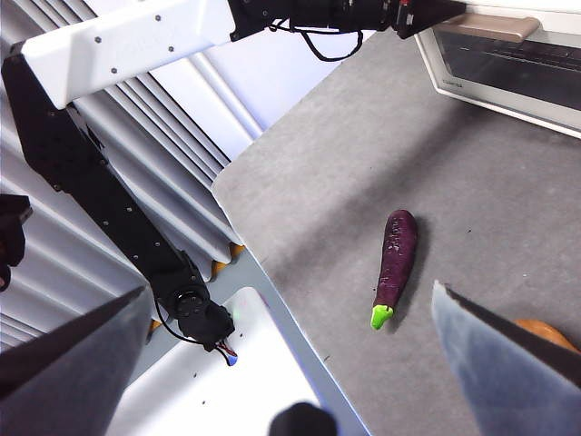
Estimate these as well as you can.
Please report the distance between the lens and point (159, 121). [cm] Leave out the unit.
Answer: 143.3
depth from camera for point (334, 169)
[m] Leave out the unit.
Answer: 0.733
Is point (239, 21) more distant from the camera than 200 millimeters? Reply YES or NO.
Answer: YES
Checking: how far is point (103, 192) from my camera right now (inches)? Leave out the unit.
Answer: 18.0
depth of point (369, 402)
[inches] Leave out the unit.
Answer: 18.4
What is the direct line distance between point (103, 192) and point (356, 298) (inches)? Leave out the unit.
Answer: 13.4
